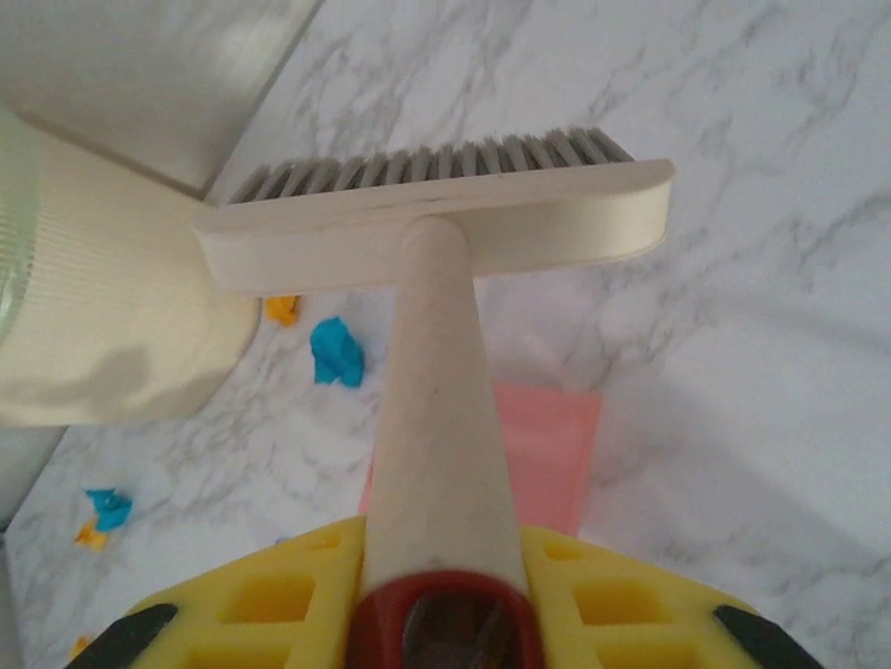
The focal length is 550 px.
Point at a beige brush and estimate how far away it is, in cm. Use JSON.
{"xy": [428, 219], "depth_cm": 16.1}
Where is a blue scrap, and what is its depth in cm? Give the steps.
Position in the image: (338, 356)
Edges: (312, 352), (362, 352)
Apparent span = 362 − 312 = 50 px
True span ≈ 4.0 cm
Distance = focal length × true span ÷ apparent span = 550 × 4.0 ÷ 50 = 44.0 cm
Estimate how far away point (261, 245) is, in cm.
16.7
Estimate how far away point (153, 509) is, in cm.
60.2
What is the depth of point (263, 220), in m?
0.17
